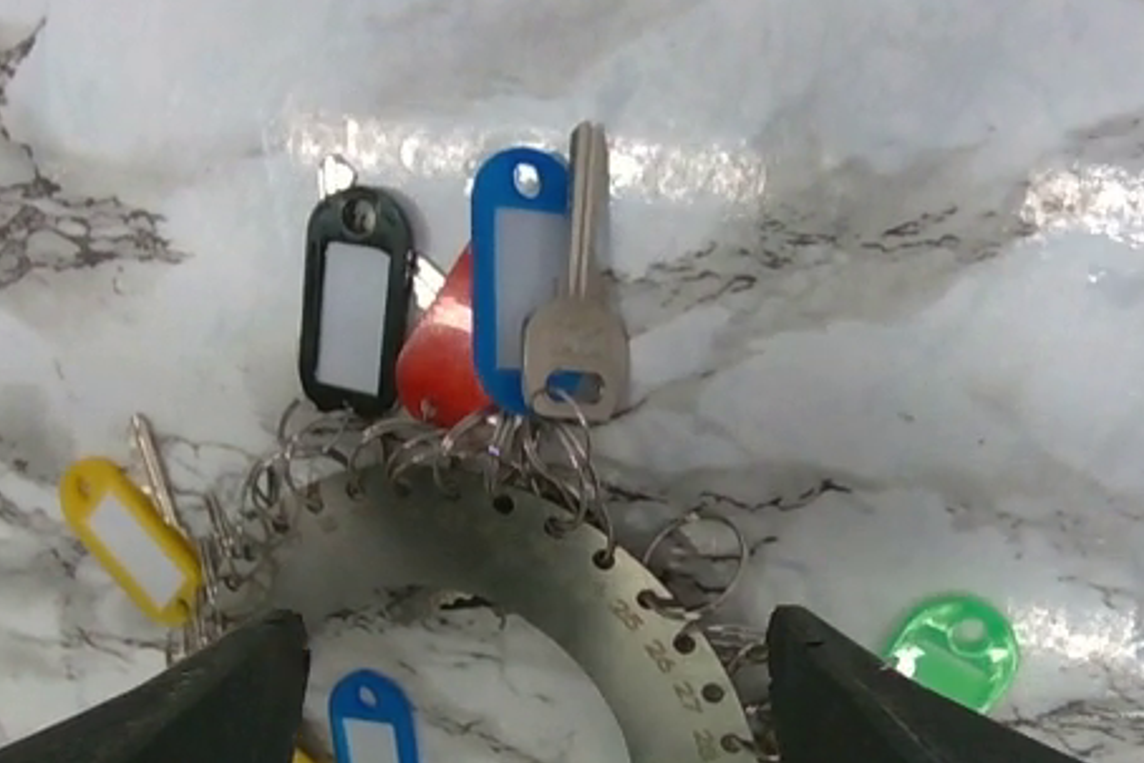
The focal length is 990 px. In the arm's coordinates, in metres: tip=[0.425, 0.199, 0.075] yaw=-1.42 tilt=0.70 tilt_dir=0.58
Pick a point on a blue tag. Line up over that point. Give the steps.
Blue tag: pixel (371, 711)
Spot straight below the gripper: (619, 548)
Error right in the image ≈ -0.064 m
Error up in the image ≈ -0.049 m
Image right, in the arm's axes = (cos(yaw), sin(yaw)) = (cos(-1.42), sin(-1.42)) = (0.150, -0.989)
Image up, in the arm's axes = (-sin(yaw), cos(yaw)) = (0.989, 0.150)
Move = error right × image right + error up × image up = -0.064 × (0.150, -0.989) + (-0.049) × (0.989, 0.150) = (-0.058, 0.056) m
Goal = tip + move = (0.425, 0.199) + (-0.058, 0.056) = (0.367, 0.255) m
Distance to move = √((-0.058)² + 0.056²) = 0.081 m
Lined up already (within 0.02 m)? 0.081 ≥ 0.02, so no
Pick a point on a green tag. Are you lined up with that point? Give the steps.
Green tag: pixel (953, 645)
Spot straight below the gripper: (619, 548)
Error right in the image ≈ 0.062 m
Error up in the image ≈ -0.017 m
Image right, in the arm's axes = (cos(yaw), sin(yaw)) = (cos(-1.42), sin(-1.42)) = (0.150, -0.989)
Image up, in the arm's axes = (-sin(yaw), cos(yaw)) = (0.989, 0.150)
Move = error right × image right + error up × image up = 0.062 × (0.150, -0.989) + (-0.017) × (0.989, 0.150) = (-0.008, -0.064) m
Goal = tip + move = (0.425, 0.199) + (-0.008, -0.064) = (0.417, 0.135) m
Distance to move = √((-0.008)² + (-0.064)²) = 0.064 m
Lined up (within 0.02 m)? 0.064 ≥ 0.02, so no
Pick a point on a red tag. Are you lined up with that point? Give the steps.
Red tag: pixel (439, 389)
Spot straight below the gripper: (619, 548)
Error right in the image ≈ -0.039 m
Error up in the image ≈ 0.029 m
Image right, in the arm's axes = (cos(yaw), sin(yaw)) = (cos(-1.42), sin(-1.42)) = (0.150, -0.989)
Image up, in the arm's axes = (-sin(yaw), cos(yaw)) = (0.989, 0.150)
Move = error right × image right + error up × image up = -0.039 × (0.150, -0.989) + 0.029 × (0.989, 0.150) = (0.023, 0.043) m
Goal = tip + move = (0.425, 0.199) + (0.023, 0.043) = (0.448, 0.242) m
Distance to move = √(0.023² + 0.043²) = 0.049 m
Lined up (within 0.02 m)? 0.049 ≥ 0.02, so no
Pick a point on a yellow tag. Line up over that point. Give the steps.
Yellow tag: pixel (147, 557)
Spot straight below the gripper: (619, 548)
Error right in the image ≈ -0.123 m
Error up in the image ≈ -0.016 m
Image right, in the arm's axes = (cos(yaw), sin(yaw)) = (cos(-1.42), sin(-1.42)) = (0.150, -0.989)
Image up, in the arm's axes = (-sin(yaw), cos(yaw)) = (0.989, 0.150)
Move = error right × image right + error up × image up = -0.123 × (0.150, -0.989) + (-0.016) × (0.989, 0.150) = (-0.034, 0.119) m
Goal = tip + move = (0.425, 0.199) + (-0.034, 0.119) = (0.391, 0.318) m
Distance to move = √((-0.034)² + 0.119²) = 0.124 m
Lined up already (within 0.02 m)? 0.124 ≥ 0.02, so no
